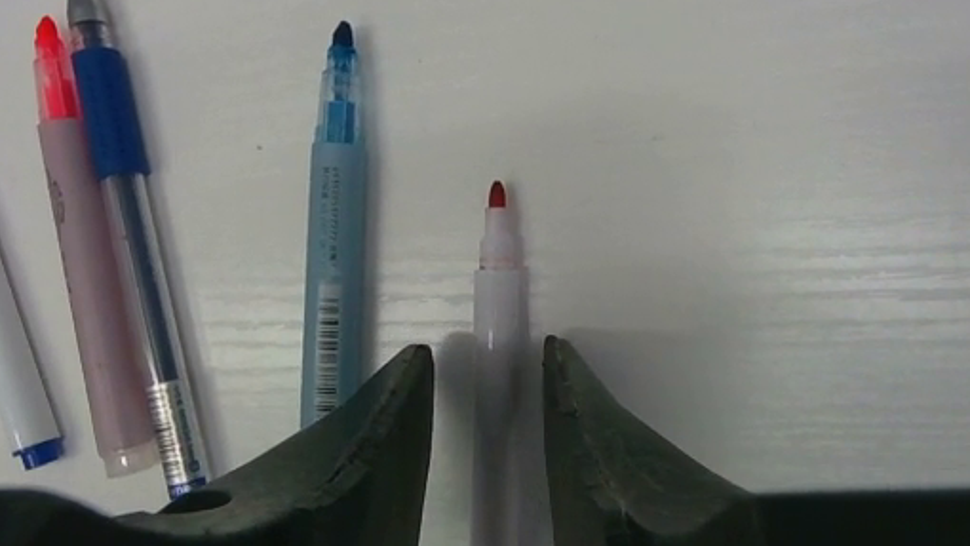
The width across the pink pen at 88,265 works out to 0.5 inches.
The blue cap at 46,451 has a depth from the camera of 6.7 inches.
In the real world, the longest dimension of the pink pen at 88,265 is about 4.1 inches.
Measured from the camera, the pink pen at 88,265 is 6.5 inches away.
Between the pink pen at 88,265 and the light blue pen at 333,314, the distance is 2.4 inches.
The distance of the white pen at 4,347 from the blue cap at 46,451 is about 1.0 inches.
